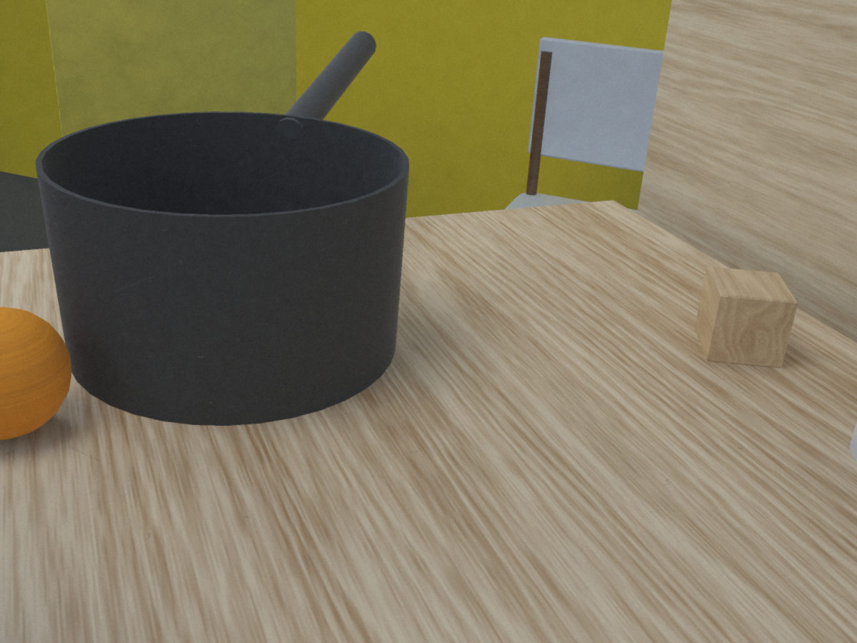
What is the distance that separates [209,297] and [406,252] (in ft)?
0.92

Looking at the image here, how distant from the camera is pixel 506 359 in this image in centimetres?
55.3

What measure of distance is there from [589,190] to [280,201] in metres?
2.34

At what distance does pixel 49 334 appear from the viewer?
1.451 feet

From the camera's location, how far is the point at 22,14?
11.095ft

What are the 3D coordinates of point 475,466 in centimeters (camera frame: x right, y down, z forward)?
(2.3, 7.2, 45.2)

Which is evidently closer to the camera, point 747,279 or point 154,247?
point 154,247

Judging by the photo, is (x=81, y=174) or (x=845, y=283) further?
(x=845, y=283)

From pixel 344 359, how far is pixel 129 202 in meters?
0.20

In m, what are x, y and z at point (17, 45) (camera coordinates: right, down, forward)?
(-1.551, -1.041, 3.446)

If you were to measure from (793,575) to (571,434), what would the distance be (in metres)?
0.13

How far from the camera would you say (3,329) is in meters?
0.43

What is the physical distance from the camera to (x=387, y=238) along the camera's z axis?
485mm

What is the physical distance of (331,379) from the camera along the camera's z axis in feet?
1.59

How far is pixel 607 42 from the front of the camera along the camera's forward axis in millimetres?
2656

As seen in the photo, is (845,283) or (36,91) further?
(36,91)

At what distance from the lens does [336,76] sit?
0.66 meters

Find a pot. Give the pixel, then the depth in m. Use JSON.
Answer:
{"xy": [228, 278], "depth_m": 0.434}
